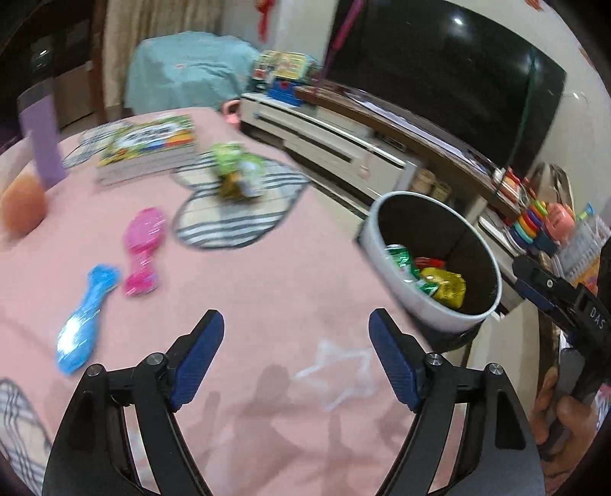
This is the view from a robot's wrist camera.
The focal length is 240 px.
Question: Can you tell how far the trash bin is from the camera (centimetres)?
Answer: Close to 18.1 centimeters.

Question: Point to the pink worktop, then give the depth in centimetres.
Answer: 267,289, 19.6 centimeters

